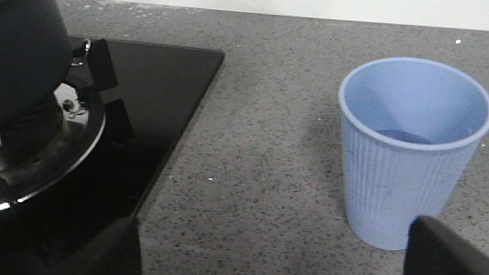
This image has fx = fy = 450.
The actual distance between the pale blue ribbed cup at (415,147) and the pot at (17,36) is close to 24 cm.
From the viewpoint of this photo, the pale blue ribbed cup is 22 cm away.
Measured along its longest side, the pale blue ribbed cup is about 12 cm.
